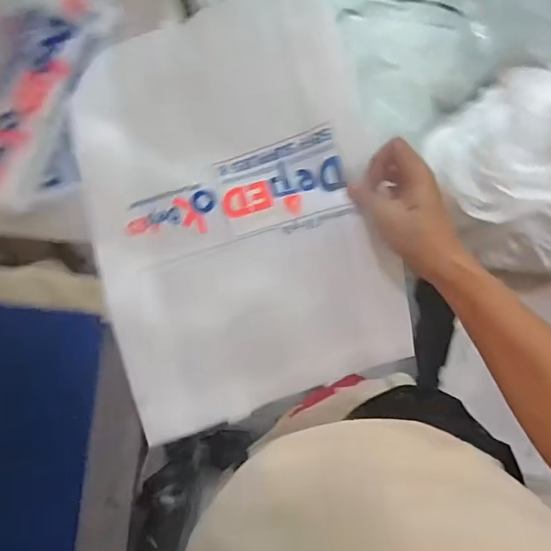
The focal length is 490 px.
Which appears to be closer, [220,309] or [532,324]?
[532,324]

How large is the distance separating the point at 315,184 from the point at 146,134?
191mm

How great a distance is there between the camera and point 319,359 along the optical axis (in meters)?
0.515

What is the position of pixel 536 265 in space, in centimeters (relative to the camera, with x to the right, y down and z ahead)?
(43.1, -1.5, 80.3)

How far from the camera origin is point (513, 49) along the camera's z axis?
3.300ft

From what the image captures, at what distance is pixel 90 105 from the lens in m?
0.533

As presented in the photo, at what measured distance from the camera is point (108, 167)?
1.720 ft

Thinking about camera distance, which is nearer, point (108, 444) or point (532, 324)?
point (532, 324)

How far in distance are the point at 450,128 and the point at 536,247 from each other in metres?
0.248

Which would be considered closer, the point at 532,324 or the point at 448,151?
the point at 532,324

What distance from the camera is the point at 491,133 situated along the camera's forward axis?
0.760 m

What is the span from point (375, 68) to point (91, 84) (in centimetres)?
100.8

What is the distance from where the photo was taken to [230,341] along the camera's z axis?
1.680 feet

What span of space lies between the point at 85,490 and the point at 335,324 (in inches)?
11.97

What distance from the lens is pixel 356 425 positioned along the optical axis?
44.2cm

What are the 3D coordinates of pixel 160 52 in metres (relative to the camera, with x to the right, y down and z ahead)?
(-0.126, -0.243, 0.559)

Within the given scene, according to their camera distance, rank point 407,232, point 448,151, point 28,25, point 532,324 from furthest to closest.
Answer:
point 448,151 > point 28,25 > point 407,232 > point 532,324

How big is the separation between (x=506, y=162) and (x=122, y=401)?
66.0 centimetres

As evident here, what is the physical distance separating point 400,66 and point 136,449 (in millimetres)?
1214

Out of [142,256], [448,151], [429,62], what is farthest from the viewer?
[429,62]

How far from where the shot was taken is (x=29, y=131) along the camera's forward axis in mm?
617

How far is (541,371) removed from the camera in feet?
1.252

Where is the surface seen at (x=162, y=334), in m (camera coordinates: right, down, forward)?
(-0.115, 0.061, 0.499)
